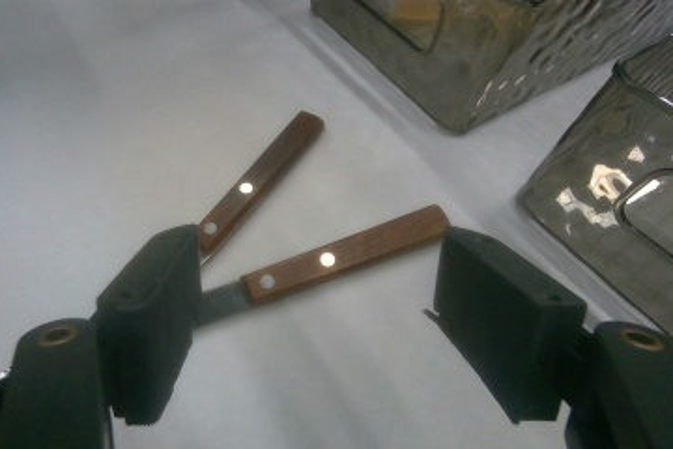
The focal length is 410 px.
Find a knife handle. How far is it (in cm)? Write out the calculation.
Position in the image: (415, 229)
Edge pixels: (247, 291), (445, 218)
Span in the image = √((445 − 247)² + (291 − 218)²) = 211 px
Actual span ≈ 9.6 cm
Depth = focal length × actual span ÷ span in the image = 410 × 9.6 ÷ 211 = 18.7 cm
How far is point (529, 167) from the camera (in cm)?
21.7
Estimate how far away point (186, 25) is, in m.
0.278
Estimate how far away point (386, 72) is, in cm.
24.7
